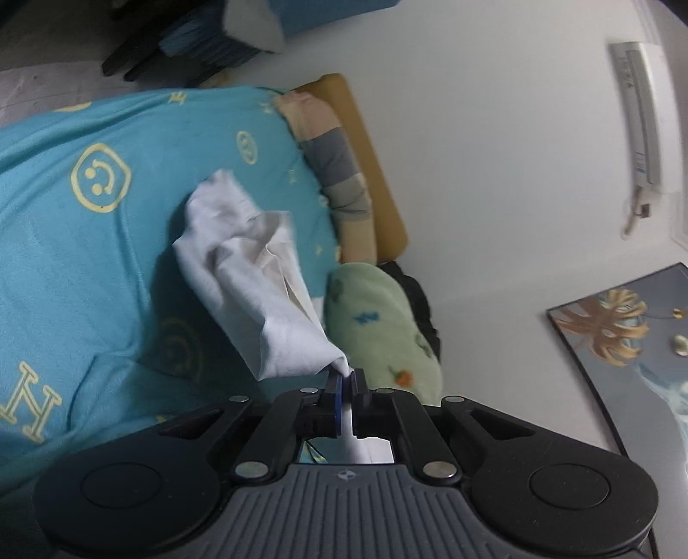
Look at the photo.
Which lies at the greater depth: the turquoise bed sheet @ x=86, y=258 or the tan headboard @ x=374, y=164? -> tan headboard
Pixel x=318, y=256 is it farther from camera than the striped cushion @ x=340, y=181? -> No.
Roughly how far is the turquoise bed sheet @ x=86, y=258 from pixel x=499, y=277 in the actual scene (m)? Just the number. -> 1.687
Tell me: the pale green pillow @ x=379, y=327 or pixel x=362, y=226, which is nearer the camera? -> pale green pillow @ x=379, y=327
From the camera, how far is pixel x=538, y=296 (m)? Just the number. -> 1.409
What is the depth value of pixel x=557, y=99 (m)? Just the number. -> 1.049
